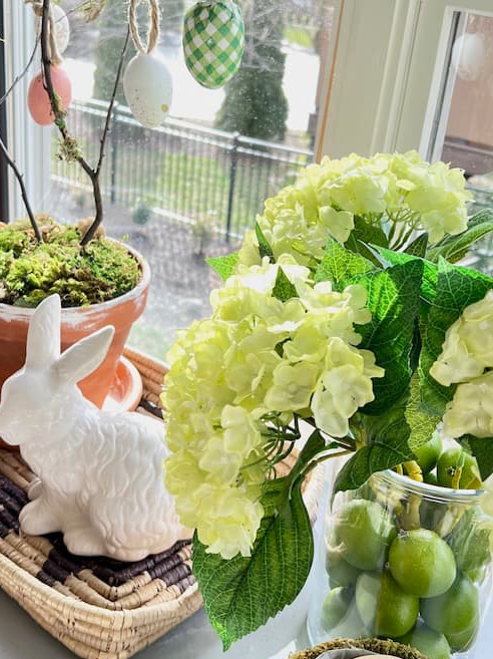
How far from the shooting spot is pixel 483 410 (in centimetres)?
42

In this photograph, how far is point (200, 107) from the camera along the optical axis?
1.21m

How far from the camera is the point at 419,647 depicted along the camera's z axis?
627 mm

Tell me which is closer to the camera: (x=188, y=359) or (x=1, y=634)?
(x=188, y=359)

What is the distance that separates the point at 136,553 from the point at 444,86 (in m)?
0.62

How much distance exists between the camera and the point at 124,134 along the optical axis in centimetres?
132

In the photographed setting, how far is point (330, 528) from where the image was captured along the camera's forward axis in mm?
651

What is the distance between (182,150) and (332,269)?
2.72 feet

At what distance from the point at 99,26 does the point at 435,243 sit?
0.92 metres

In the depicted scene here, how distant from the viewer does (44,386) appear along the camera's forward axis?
754 mm

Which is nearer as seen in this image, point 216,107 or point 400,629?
point 400,629

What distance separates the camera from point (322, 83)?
104cm

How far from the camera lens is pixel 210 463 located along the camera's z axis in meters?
0.44

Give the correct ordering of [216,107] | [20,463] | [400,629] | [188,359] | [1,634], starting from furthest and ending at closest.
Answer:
[216,107], [20,463], [1,634], [400,629], [188,359]

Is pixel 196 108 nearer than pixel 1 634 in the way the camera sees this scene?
No

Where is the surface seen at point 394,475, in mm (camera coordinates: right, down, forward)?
(108, 106, 584)

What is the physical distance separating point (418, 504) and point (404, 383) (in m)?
0.16

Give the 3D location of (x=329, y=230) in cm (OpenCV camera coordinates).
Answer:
(6, -7, 53)

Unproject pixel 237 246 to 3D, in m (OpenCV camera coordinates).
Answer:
(-0.01, -0.13, 1.26)

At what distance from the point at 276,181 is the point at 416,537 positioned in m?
0.69

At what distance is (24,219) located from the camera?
3.61ft

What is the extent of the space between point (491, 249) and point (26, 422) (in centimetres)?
57

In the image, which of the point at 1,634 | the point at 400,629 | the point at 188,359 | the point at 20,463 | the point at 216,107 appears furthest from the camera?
the point at 216,107
